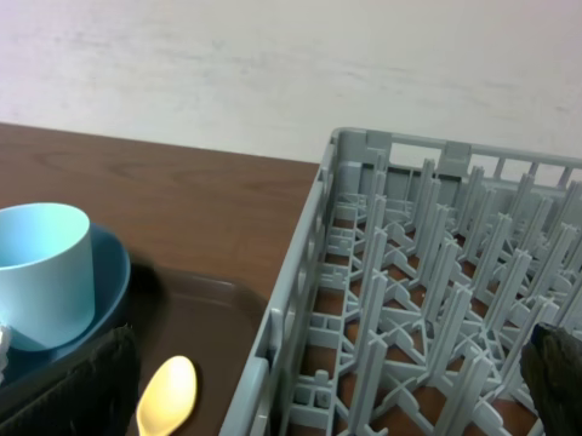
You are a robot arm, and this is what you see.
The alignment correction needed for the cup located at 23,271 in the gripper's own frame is 6.9 in to the left and 2.0 in down.
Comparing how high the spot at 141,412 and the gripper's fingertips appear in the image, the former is lower.
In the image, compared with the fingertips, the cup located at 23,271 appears higher.
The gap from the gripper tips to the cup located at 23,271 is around 8.6 in.
